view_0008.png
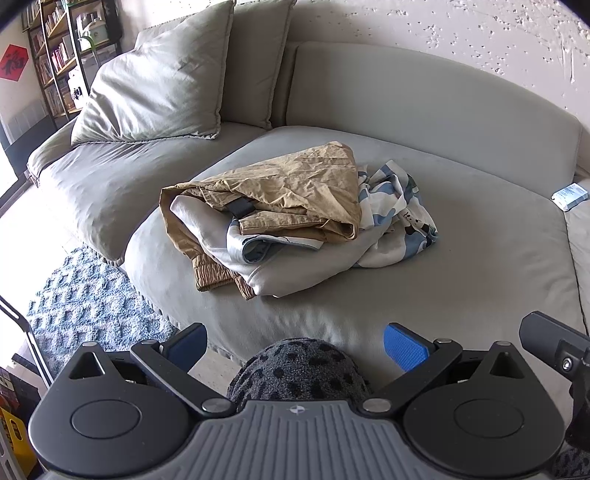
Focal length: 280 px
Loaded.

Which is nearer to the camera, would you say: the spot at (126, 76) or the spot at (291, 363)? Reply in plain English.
That would be the spot at (291, 363).
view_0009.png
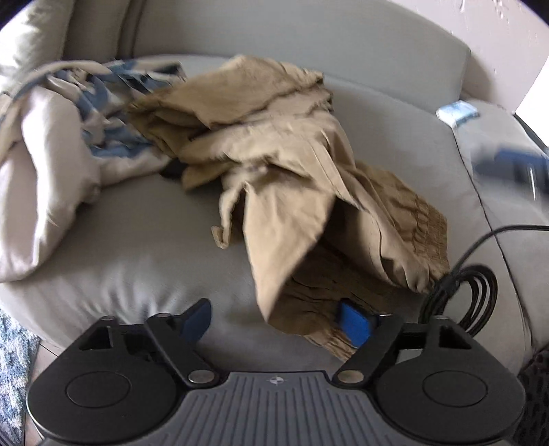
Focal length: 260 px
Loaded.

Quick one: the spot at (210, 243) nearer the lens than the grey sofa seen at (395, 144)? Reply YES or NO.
YES.
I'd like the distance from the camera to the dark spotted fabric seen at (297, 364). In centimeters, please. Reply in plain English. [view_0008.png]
The dark spotted fabric seen at (297, 364) sits about 22cm away.
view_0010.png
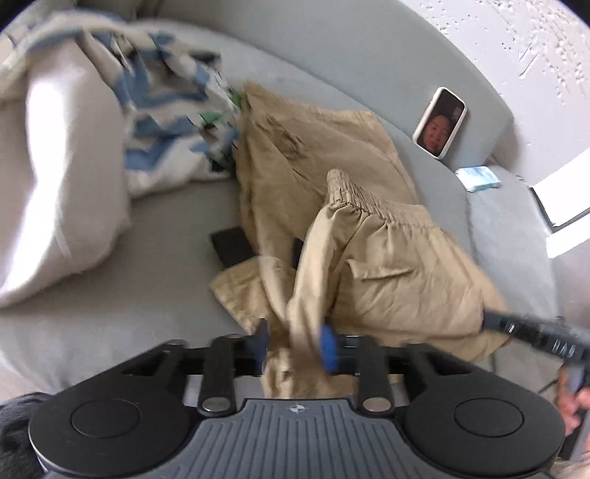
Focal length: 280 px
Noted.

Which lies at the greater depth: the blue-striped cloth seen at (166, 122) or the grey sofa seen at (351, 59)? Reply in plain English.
Farther: the grey sofa
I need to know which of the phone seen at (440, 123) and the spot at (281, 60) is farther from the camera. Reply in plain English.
That's the phone seen at (440, 123).
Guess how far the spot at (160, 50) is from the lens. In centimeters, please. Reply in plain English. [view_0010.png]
Estimated at 18cm.
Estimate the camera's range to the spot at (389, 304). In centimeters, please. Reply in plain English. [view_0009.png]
The spot at (389, 304) sits about 18cm away.
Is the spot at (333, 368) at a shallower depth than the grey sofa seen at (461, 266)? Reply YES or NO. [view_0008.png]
YES.
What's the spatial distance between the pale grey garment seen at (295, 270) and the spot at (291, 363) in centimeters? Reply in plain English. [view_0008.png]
The distance is about 10cm.
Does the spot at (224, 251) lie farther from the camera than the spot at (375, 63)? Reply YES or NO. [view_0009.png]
NO.
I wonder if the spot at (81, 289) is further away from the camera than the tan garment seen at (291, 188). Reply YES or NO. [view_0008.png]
YES.
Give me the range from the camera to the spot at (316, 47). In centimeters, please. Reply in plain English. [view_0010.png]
I'd say 43cm.
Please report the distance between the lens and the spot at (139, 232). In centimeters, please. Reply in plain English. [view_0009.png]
The depth is 18cm.
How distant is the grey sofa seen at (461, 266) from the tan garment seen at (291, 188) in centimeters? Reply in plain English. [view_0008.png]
Just about 26cm.
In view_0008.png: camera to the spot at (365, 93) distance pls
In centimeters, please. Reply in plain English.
It's about 64cm away.
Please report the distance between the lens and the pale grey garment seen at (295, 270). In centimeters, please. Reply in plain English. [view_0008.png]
It's 29cm away.
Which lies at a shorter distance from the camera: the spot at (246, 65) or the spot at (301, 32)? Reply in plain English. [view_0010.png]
The nearer one is the spot at (246, 65).
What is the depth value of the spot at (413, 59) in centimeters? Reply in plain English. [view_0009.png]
About 44cm.
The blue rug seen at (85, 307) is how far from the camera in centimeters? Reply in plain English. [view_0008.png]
Depth: 73cm.
